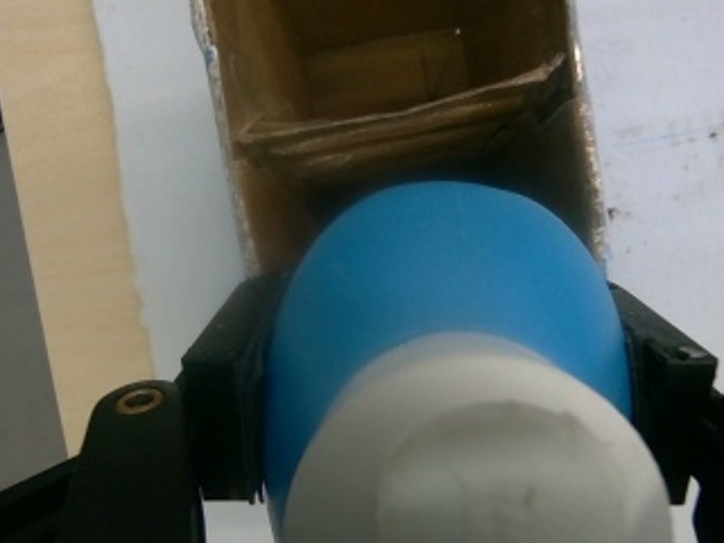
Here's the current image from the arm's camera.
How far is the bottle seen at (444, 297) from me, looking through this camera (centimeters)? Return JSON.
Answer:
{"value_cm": 7.5}
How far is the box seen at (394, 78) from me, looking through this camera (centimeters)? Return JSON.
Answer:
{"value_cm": 30.4}
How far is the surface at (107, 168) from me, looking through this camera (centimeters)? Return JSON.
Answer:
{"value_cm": 34.3}
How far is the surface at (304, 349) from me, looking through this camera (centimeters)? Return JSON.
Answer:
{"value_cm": 7.9}
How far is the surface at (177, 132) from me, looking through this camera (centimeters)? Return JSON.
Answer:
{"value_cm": 32.5}
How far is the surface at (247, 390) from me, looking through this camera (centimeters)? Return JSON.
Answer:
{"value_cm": 7.8}
